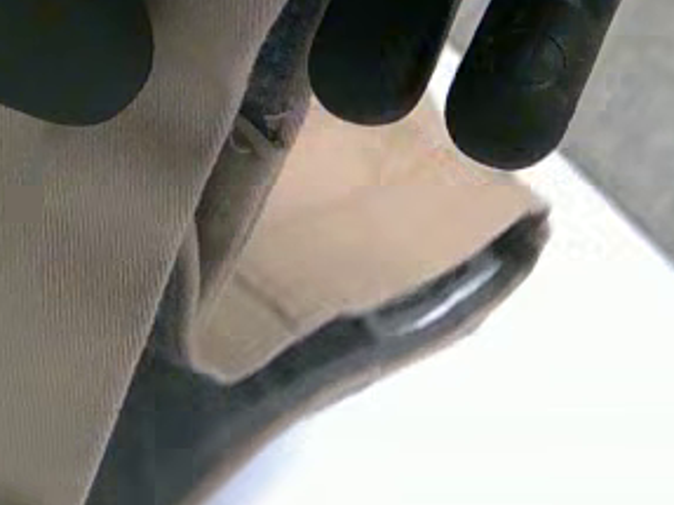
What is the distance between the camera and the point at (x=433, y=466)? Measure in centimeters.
31.0
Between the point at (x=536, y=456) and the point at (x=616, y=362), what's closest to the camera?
point at (x=536, y=456)
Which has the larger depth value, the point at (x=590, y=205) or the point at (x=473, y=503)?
point at (x=590, y=205)
